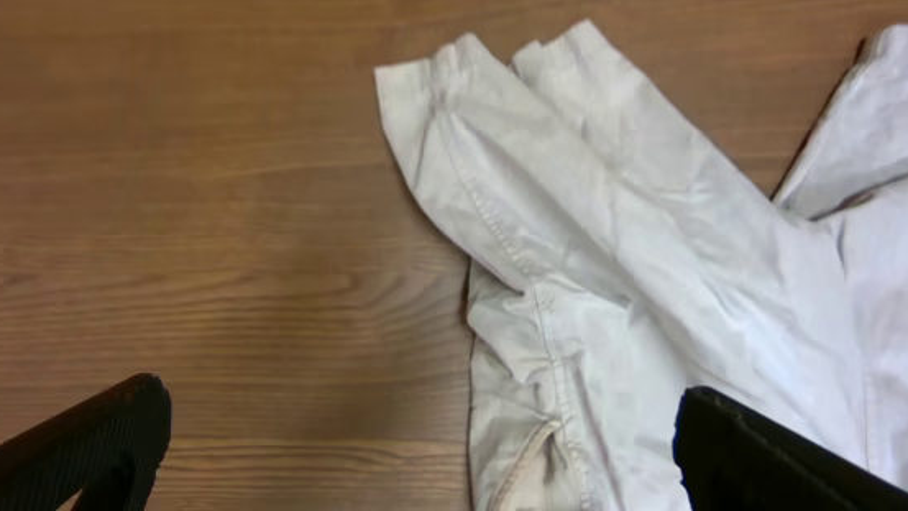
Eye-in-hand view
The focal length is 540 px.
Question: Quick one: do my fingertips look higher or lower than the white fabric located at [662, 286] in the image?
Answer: lower

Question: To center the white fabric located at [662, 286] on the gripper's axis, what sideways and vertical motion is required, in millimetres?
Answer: right by 172, down by 143

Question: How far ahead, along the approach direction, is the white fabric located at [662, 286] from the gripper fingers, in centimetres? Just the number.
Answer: 25.4

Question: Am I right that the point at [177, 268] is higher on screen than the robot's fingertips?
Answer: yes

